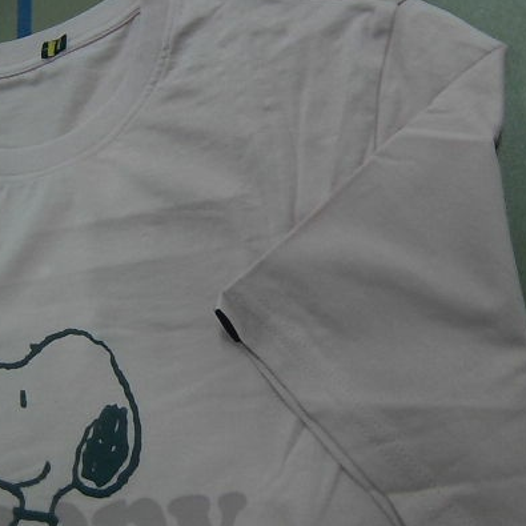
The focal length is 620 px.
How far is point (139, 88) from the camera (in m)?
0.33
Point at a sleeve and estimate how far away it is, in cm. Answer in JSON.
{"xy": [382, 320], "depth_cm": 25.8}
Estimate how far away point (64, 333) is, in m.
0.31
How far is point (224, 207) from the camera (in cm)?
29.6
